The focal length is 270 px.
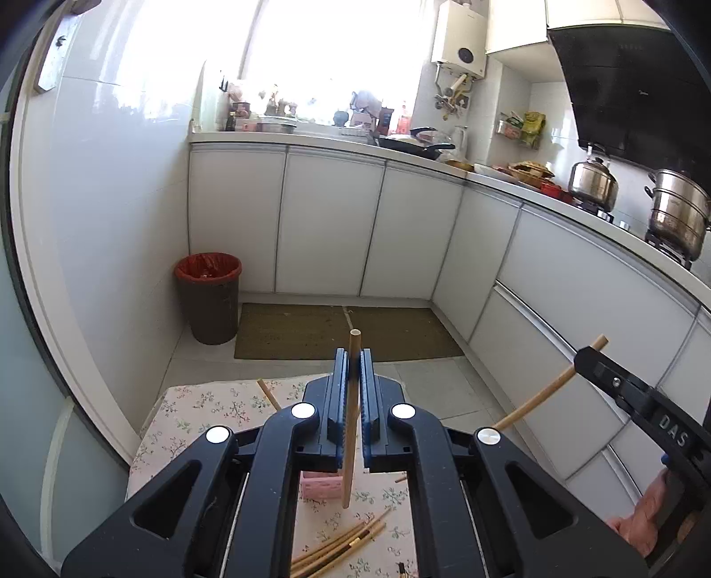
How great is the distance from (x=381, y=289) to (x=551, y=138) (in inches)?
53.07

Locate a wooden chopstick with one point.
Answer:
[350, 427]

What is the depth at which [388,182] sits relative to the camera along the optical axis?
107.3cm

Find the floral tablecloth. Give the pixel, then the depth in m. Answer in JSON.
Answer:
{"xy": [186, 422], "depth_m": 0.412}

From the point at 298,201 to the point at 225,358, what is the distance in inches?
26.35

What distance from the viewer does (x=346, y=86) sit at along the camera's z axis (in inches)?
52.97

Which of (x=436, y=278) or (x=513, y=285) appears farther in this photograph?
(x=436, y=278)

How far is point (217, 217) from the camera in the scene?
3.228 ft

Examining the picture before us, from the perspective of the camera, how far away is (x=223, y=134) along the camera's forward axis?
81.3cm

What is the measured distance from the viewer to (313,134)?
135.8 centimetres

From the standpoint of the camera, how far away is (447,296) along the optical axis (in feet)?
4.22

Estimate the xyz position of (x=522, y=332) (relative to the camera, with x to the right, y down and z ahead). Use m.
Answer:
(0.579, 0.146, 0.816)

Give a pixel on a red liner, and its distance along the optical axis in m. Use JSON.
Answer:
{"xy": [209, 265], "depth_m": 0.997}

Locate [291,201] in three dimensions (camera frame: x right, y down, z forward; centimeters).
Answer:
(-25.5, -35.4, 102.6)

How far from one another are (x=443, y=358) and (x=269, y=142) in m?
1.15

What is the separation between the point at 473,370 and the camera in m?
1.10

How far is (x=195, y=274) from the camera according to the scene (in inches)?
37.56

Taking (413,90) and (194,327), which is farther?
(413,90)

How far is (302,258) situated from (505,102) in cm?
148.7

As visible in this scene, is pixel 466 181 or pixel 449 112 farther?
pixel 449 112
